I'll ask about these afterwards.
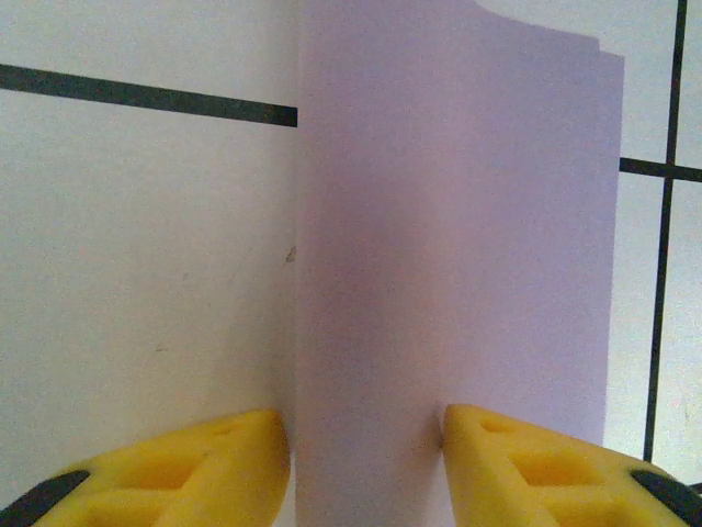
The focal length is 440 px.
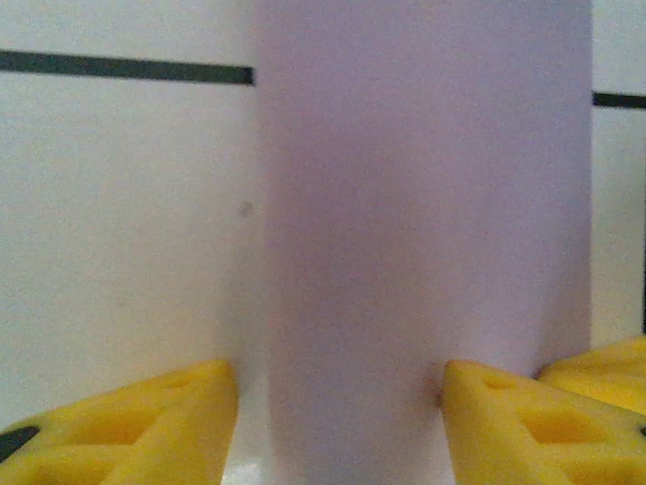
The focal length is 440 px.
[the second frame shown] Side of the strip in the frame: right.
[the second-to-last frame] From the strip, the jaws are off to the right as seen in the photo.
